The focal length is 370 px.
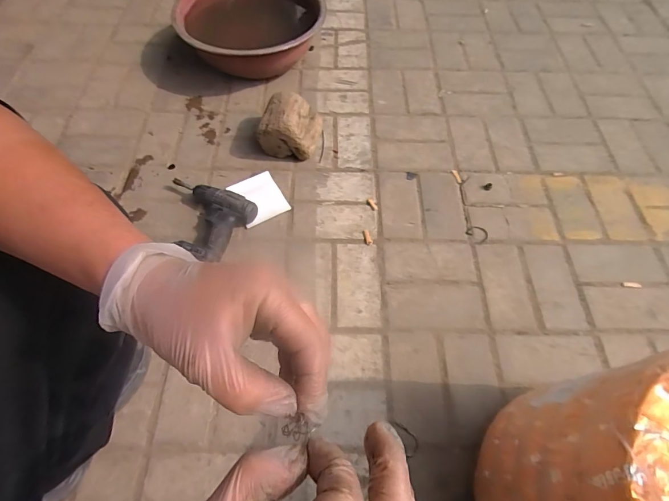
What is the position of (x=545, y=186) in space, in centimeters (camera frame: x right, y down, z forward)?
(49.7, -15.1, 86.4)

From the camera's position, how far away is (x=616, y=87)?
1031mm

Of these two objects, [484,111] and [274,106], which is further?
[484,111]

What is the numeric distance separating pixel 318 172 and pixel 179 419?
589mm

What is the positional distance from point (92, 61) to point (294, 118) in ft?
2.436

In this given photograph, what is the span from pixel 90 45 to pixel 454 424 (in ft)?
4.663

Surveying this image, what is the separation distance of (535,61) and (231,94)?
897 millimetres

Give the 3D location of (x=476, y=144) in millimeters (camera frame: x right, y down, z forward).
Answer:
(357, -267, 920)

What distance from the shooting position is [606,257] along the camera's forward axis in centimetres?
77.0

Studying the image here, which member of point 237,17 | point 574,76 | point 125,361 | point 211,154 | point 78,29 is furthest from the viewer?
point 237,17

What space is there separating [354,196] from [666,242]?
678 millimetres

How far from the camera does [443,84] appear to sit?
3.424ft

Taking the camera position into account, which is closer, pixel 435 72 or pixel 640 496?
pixel 640 496

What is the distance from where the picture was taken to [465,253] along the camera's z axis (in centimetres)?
77.3

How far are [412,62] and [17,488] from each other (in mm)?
1211

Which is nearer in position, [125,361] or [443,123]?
[125,361]

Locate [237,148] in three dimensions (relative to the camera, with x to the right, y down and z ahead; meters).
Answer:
(-0.243, -0.255, 0.916)

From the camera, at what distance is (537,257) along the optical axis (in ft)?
2.524

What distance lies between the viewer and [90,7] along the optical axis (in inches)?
49.54

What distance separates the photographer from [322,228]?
809 mm

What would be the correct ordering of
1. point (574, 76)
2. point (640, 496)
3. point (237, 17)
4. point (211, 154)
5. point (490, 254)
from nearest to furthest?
point (640, 496), point (490, 254), point (211, 154), point (574, 76), point (237, 17)

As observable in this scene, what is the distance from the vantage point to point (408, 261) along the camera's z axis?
764mm

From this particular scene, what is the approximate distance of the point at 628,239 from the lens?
0.793 m
